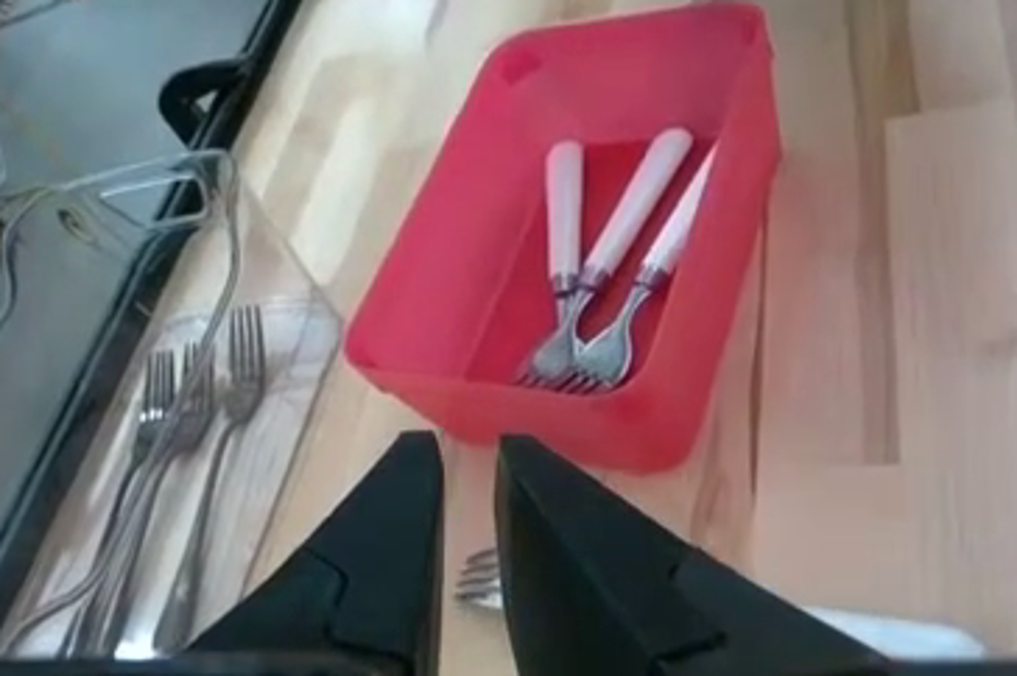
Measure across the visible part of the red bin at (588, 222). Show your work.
Actual size: about 13.4 cm
Edges: (431, 170), (747, 265)
Size in the image = sqrt((747 - 431)^2 + (265 - 170)^2) = 330 px
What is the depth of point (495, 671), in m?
0.313
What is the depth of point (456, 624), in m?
0.330
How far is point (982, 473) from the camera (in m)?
0.271
